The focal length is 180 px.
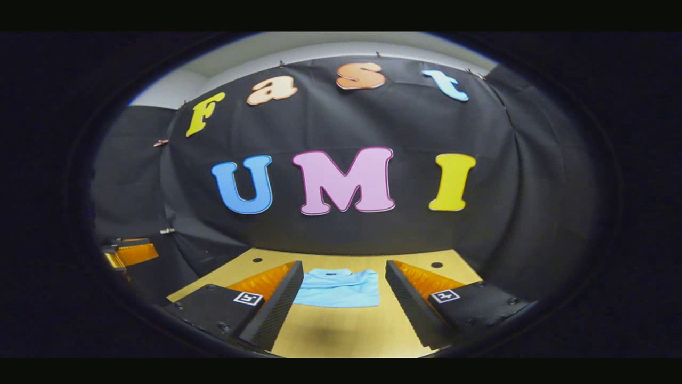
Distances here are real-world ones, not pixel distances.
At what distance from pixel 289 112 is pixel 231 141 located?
311mm

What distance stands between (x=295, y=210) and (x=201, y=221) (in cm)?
65.9

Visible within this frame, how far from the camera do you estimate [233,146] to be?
2.047 ft

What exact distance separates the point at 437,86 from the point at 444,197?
1.700 feet

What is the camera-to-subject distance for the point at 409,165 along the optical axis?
0.583 metres

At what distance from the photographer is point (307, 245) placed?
0.773 m

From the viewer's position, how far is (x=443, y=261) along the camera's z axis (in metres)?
0.683

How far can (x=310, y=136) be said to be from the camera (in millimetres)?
590

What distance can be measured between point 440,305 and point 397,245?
705 millimetres

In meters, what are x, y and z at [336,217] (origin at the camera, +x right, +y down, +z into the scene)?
(-0.022, 0.098, 0.692)

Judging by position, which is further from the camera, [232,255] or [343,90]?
[232,255]

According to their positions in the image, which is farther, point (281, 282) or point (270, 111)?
point (270, 111)

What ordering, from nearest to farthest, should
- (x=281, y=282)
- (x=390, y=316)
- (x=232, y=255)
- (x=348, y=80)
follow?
(x=281, y=282), (x=390, y=316), (x=348, y=80), (x=232, y=255)

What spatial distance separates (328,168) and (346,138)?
0.463ft

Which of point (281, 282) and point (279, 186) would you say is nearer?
point (281, 282)

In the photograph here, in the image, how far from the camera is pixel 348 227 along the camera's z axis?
0.704 m

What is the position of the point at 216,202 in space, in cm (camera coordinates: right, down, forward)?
(-66.0, 3.7, 71.5)

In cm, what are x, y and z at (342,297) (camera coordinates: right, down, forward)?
(0.3, 41.6, 51.8)

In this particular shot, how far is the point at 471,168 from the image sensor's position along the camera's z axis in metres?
0.543

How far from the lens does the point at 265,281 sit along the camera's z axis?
0.343ft

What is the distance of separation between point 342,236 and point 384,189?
29.8 centimetres

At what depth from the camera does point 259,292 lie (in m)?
0.087

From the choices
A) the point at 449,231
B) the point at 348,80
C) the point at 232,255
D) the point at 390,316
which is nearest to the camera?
the point at 390,316
